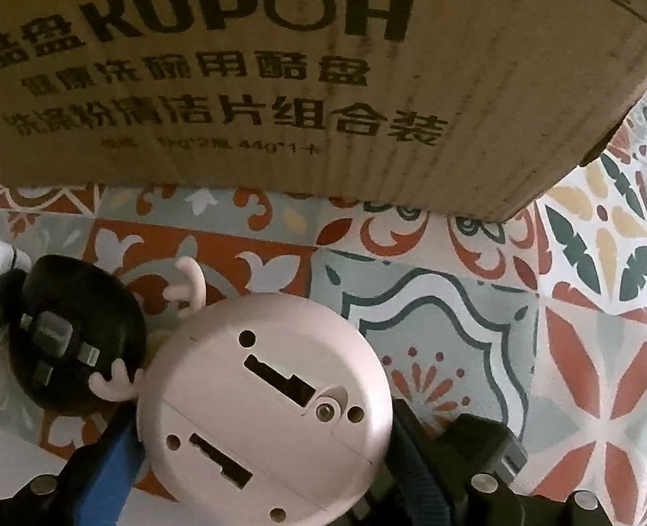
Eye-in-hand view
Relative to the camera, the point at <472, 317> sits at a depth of 5 inches.
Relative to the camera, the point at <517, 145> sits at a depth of 4 inches.
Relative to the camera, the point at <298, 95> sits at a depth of 3 inches.
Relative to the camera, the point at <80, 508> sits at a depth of 2 inches.
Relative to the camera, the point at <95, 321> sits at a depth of 4 inches.
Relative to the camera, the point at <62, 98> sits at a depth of 3 inches.
